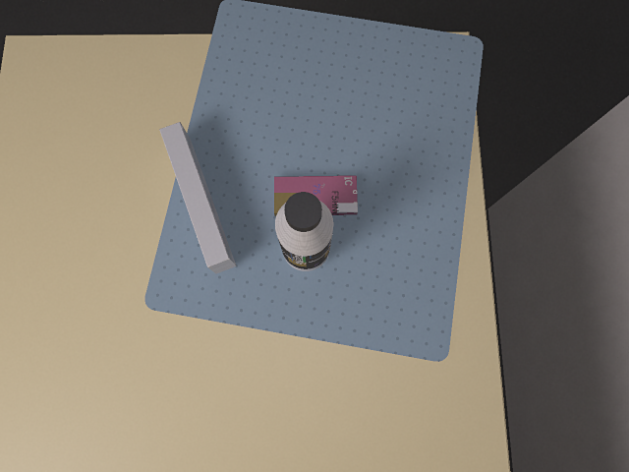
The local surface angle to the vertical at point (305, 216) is 90 degrees.
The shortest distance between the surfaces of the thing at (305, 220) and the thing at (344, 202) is 10 mm.
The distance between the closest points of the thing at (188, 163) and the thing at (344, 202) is 58 mm.
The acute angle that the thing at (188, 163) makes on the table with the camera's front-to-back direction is 22 degrees.
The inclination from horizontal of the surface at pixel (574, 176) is 90 degrees.
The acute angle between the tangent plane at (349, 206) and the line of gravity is 89 degrees.
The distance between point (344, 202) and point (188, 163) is 170 mm.
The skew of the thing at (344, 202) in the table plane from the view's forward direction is 89 degrees.
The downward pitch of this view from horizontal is 77 degrees.
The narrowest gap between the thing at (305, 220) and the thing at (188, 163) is 52 mm.
